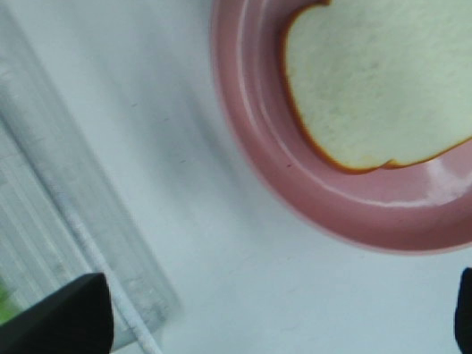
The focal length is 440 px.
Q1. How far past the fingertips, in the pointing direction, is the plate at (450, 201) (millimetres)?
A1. Along the gripper's pointing direction, the plate at (450, 201) lies ahead of the fingertips by 135 mm.

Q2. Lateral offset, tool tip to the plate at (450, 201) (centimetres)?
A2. Laterally, the plate at (450, 201) lies away from the gripper tips by 9.9 cm to the right.

